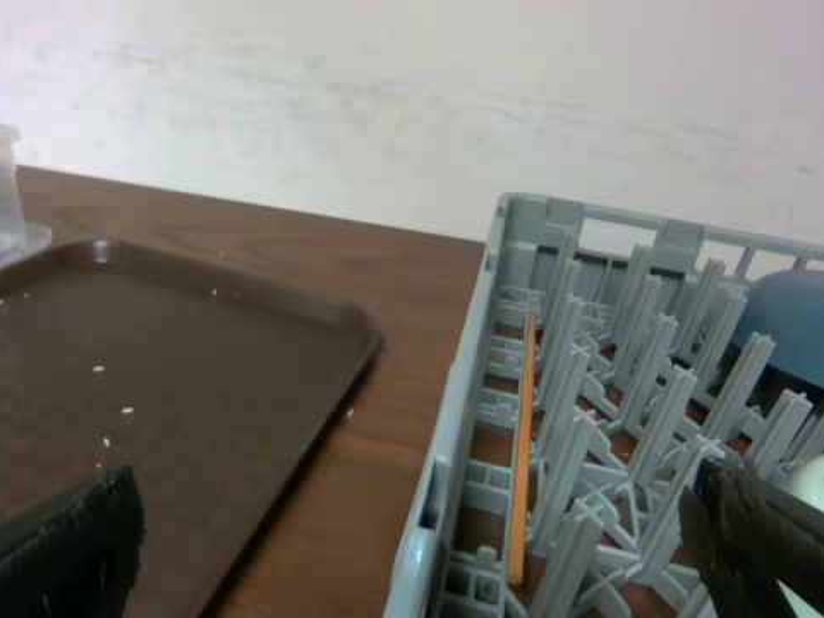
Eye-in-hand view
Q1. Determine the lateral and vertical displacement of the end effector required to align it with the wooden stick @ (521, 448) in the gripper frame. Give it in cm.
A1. Right 6.5 cm / down 13.2 cm.

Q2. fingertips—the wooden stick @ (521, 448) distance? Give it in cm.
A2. About 23.4 cm.

